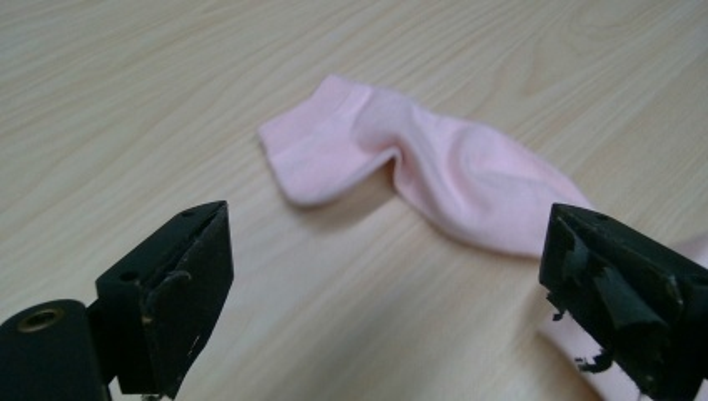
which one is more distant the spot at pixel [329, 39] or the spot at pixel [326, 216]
The spot at pixel [329, 39]
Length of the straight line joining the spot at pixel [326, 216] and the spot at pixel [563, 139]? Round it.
15cm
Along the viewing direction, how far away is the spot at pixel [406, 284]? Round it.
17cm
